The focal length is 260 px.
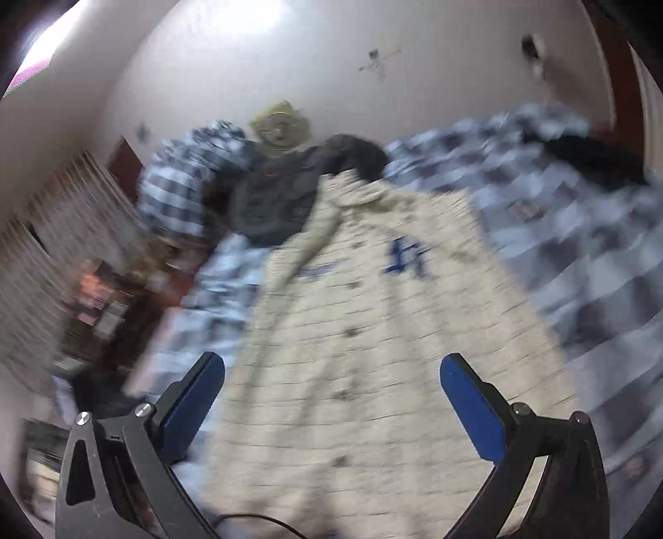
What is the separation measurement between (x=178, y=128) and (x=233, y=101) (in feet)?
1.977

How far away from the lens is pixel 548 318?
0.230 meters

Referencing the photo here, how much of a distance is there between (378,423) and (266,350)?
225 mm

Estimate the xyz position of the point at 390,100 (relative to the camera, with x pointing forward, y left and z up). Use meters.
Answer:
(1.526, -0.433, 1.369)

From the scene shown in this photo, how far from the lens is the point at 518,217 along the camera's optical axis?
0.369 m

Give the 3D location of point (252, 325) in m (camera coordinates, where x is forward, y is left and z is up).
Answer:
(0.449, 0.146, -0.079)

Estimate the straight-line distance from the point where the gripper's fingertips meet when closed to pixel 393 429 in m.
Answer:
0.192

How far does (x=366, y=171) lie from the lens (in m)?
0.671

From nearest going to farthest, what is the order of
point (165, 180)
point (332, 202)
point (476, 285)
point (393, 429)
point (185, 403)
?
point (185, 403), point (393, 429), point (476, 285), point (332, 202), point (165, 180)

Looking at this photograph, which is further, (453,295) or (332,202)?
(332,202)

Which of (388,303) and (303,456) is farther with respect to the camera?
(388,303)

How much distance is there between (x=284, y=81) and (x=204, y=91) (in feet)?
2.310

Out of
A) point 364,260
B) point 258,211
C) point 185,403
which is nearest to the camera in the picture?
point 185,403

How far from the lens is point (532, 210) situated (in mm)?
362

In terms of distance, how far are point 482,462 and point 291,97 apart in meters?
2.161

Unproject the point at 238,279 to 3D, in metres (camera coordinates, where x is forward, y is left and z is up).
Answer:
(0.668, 0.257, 0.008)

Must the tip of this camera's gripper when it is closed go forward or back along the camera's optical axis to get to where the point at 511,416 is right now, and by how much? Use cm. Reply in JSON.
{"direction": "back", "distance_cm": 7.0}

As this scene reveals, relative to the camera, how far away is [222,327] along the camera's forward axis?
552 millimetres

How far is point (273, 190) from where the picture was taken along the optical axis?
78.4 centimetres

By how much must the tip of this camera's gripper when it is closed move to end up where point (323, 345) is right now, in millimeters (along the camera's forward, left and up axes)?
(247, 15, -59)

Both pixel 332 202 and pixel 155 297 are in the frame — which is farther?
pixel 155 297

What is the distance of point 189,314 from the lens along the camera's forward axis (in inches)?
26.84

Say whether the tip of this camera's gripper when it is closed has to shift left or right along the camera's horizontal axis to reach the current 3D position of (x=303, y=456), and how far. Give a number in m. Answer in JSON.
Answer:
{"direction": "left", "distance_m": 0.038}

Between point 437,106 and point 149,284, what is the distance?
2867 mm

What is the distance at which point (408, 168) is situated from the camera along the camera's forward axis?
66.1cm

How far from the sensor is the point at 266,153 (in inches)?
70.72

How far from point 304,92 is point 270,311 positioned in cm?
183.7
